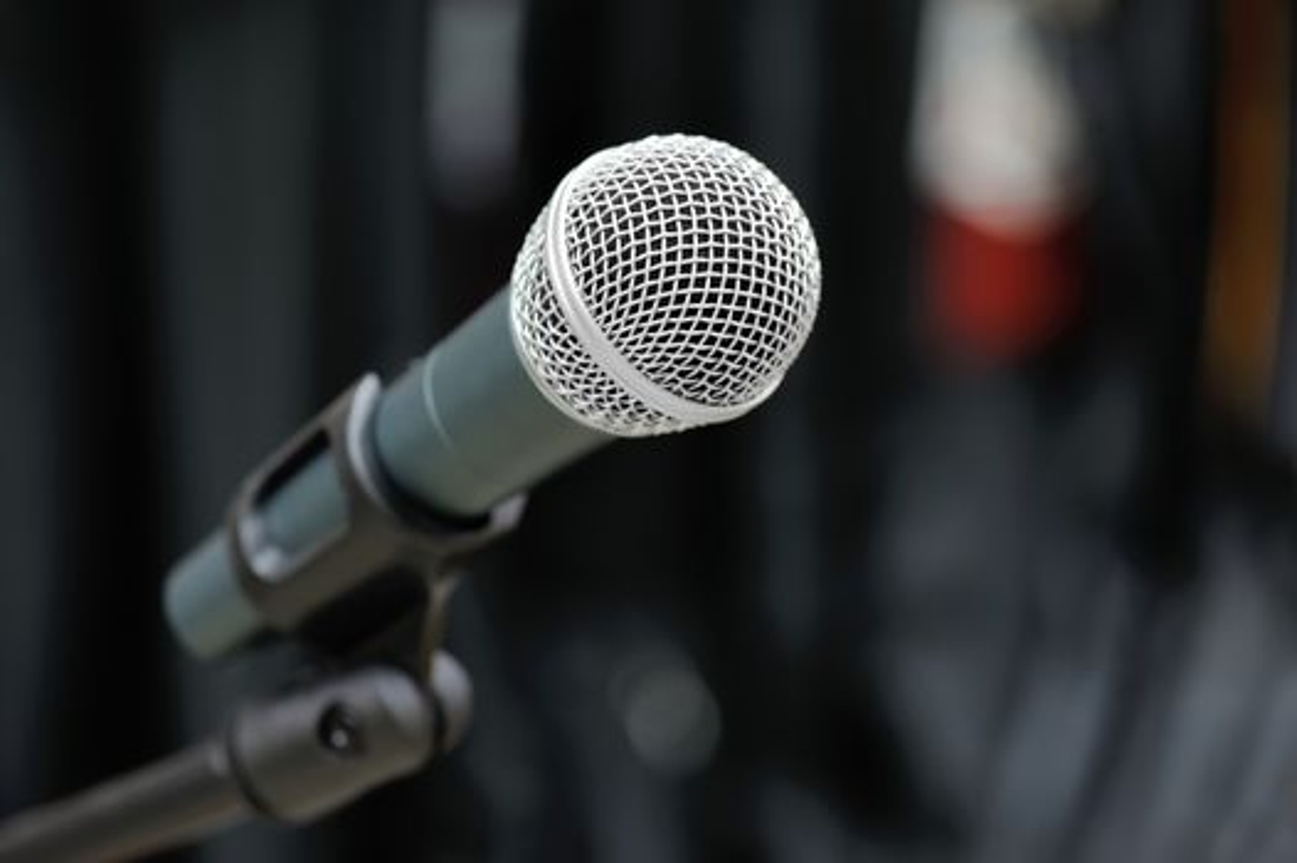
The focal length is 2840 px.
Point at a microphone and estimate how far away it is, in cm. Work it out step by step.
Location: (541, 373)
Endpoints: (171, 625), (792, 200)
Apparent span = sqrt((792 - 171)^2 + (625 - 200)^2) = 753 px
Actual span ≈ 12.8 cm
Distance = focal length * actual span / apparent span = 2840 * 12.8 / 753 = 48.3 cm
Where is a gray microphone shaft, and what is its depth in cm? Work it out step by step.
Location: (417, 449)
Endpoints: (171, 617), (531, 380)
Apparent span = sqrt((531 - 171)^2 + (617 - 380)^2) = 431 px
Actual span ≈ 7.8 cm
Distance = focal length * actual span / apparent span = 2840 * 7.8 / 431 = 51.4 cm
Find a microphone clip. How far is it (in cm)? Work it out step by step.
Location: (361, 551)
Endpoints: (279, 449), (435, 649)
Apparent span = sqrt((435 - 279)^2 + (649 - 449)^2) = 254 px
Actual span ≈ 4.9 cm
Distance = focal length * actual span / apparent span = 2840 * 4.9 / 254 = 54.8 cm
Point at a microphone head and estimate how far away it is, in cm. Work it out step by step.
Location: (664, 287)
Endpoints: (536, 383), (790, 193)
Apparent span = sqrt((790 - 536)^2 + (383 - 193)^2) = 317 px
Actual span ≈ 5.3 cm
Distance = focal length * actual span / apparent span = 2840 * 5.3 / 317 = 47.5 cm
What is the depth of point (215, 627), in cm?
60.6
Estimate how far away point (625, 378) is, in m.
0.47
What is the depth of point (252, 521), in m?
0.58
